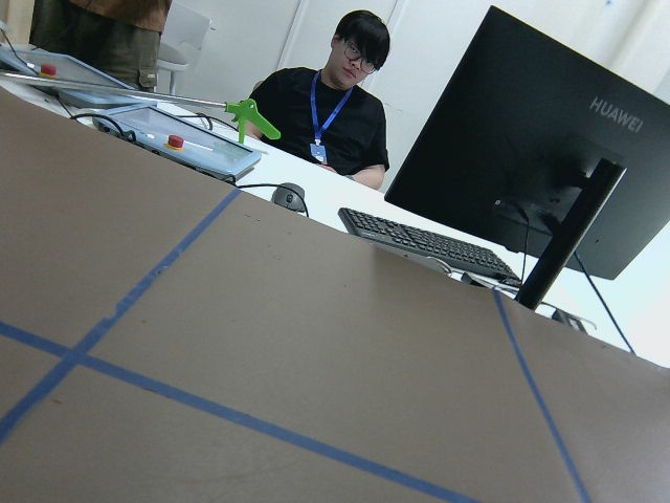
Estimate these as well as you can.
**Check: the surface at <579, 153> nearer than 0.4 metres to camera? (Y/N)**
N

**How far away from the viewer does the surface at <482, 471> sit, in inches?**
Depth: 14.7 inches.

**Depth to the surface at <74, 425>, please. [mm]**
Around 268 millimetres.

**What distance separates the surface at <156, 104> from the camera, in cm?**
I'd say 114.7 centimetres.

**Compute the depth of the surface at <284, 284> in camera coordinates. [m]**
That's 0.497 metres.

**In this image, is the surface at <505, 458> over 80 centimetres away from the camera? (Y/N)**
N

